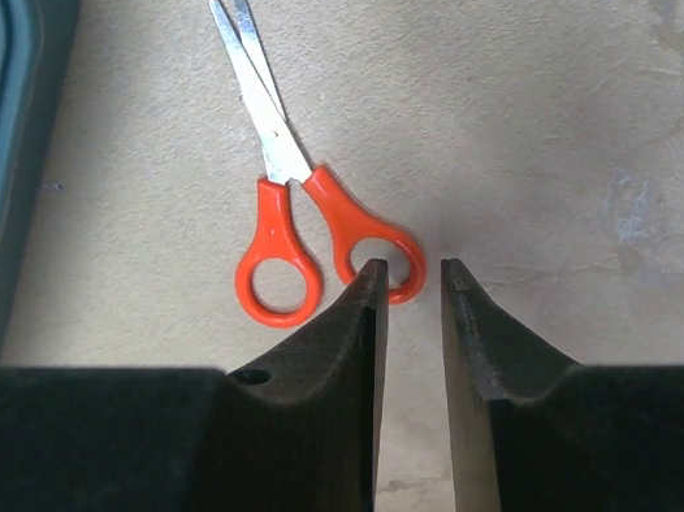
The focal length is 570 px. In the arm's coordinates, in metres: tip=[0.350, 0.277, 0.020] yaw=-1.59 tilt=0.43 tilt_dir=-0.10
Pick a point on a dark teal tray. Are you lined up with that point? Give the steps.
Dark teal tray: pixel (1, 18)
Where the gripper would land: (413, 253)
Gap right in the image ≈ -0.069 m
Gap up in the image ≈ 0.068 m
Image right, in the arm's axes = (cos(yaw), sin(yaw)) = (cos(-1.59), sin(-1.59)) = (-0.019, -1.000)
Image up, in the arm's axes = (-sin(yaw), cos(yaw)) = (1.000, -0.019)
Move = gap right * image right + gap up * image up = -0.069 * (-0.019, -1.000) + 0.068 * (1.000, -0.019) = (0.069, 0.068) m
Goal = tip + move = (0.350, 0.277) + (0.069, 0.068) = (0.419, 0.345) m
Length of the move = sqrt(0.069^2 + 0.068^2) = 0.097 m
Lined up (within 0.02 m)? 0.097 >= 0.02, so no
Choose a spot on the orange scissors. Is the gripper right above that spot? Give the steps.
Orange scissors: pixel (354, 225)
Where the gripper would land: (413, 253)
Gap right in the image ≈ -0.015 m
Gap up in the image ≈ 0.009 m
Image right, in the arm's axes = (cos(yaw), sin(yaw)) = (cos(-1.59), sin(-1.59)) = (-0.019, -1.000)
Image up, in the arm's axes = (-sin(yaw), cos(yaw)) = (1.000, -0.019)
Move = gap right * image right + gap up * image up = -0.015 * (-0.019, -1.000) + 0.009 * (1.000, -0.019) = (0.009, 0.015) m
Goal = tip + move = (0.350, 0.277) + (0.009, 0.015) = (0.359, 0.292) m
Length of the move = sqrt(0.009^2 + 0.015^2) = 0.017 m
Lined up (within 0.02 m)? 0.017 < 0.02, so yes
